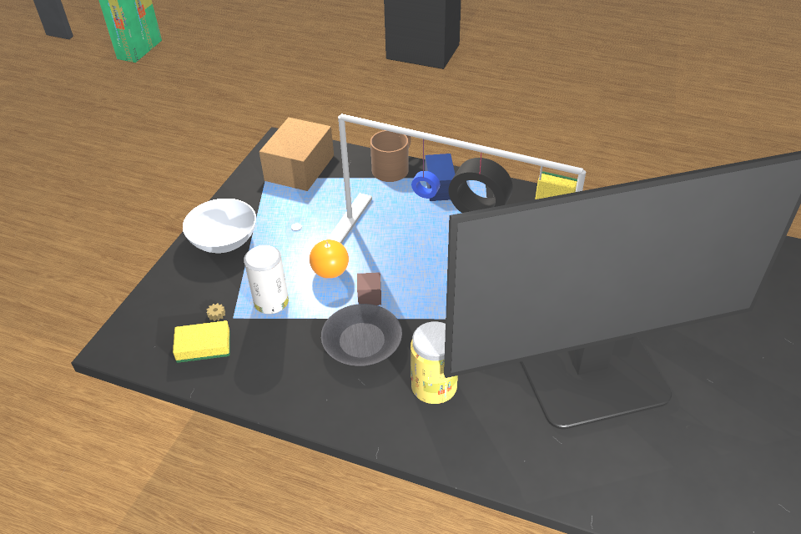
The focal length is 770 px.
1. Along the viewing direction, how far away is the bowl near <219, 224>? Use a full sentence.
The z-distance from the camera to the bowl near <219, 224> is 160 centimetres.
2. Given the sponge near <201, 341> and the surface at <411, 225>, return the one closer to the camera. Use a full sentence.
Of the sponge near <201, 341> and the surface at <411, 225>, the shallower in depth is the sponge near <201, 341>.
3. How far from the camera would you say the can near <266, 279> is? Tell me briefly.
The camera depth at the can near <266, 279> is 136 centimetres.
4. Depth estimate for the surface at <659, 329>, please. Use a full sentence.
The range from the camera to the surface at <659, 329> is 126 centimetres.
